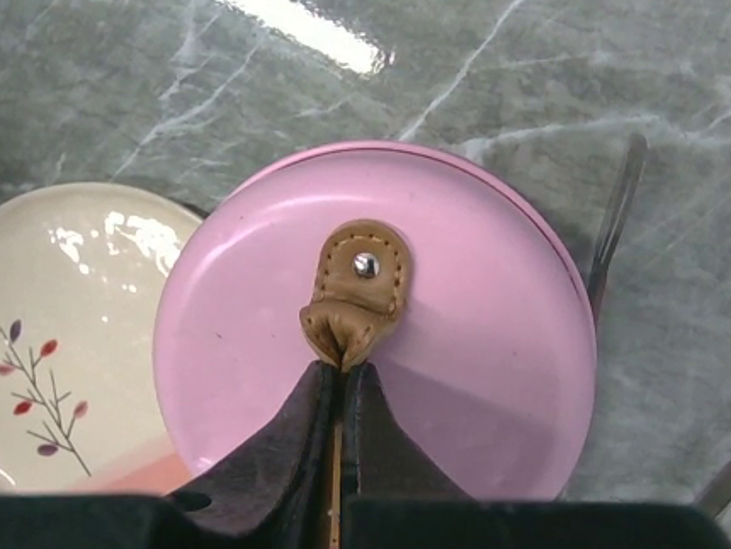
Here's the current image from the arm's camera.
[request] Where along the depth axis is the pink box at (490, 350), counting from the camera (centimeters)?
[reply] Maybe 14.7 centimeters.
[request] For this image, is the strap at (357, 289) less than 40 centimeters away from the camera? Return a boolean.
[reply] true
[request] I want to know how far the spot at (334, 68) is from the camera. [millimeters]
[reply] Estimated at 306 millimeters.
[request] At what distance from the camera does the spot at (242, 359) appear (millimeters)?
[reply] Roughly 156 millimeters from the viewpoint.
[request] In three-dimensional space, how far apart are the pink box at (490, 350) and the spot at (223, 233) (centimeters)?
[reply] My estimate is 6.5 centimeters.
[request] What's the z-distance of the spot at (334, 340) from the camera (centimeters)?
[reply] 14.3 centimeters from the camera.
